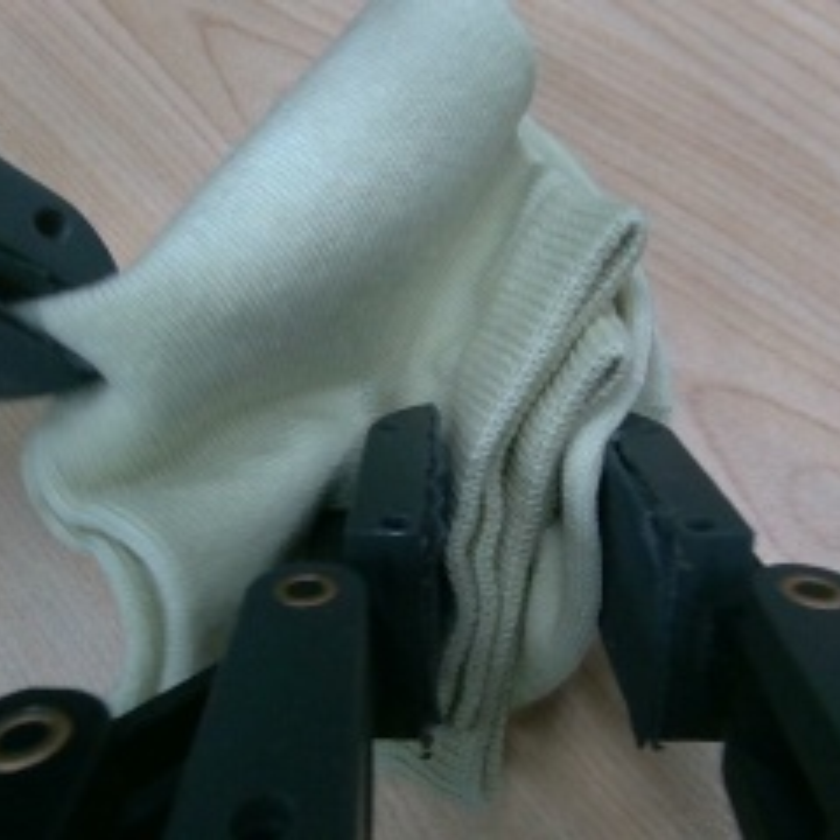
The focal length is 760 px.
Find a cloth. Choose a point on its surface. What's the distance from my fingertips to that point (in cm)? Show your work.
Where the fingertips would meet: pixel (506, 463), depth ≈ 11.2 cm
Cloth: pixel (390, 271), depth ≈ 7.7 cm
Forward = object depth - fingertip depth = 7.7 - 11.2 = -3.5 cm
Right of the fingertips ≈ -1.5 cm
Down from the fingertips ≈ -2.2 cm
Distance = √(forward² + right² + down²) = √((-3.5)² + (-1.5)² + (-2.2)²) = 4.4 cm
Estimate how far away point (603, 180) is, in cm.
13.6
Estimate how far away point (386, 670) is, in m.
0.071
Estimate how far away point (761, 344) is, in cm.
12.3
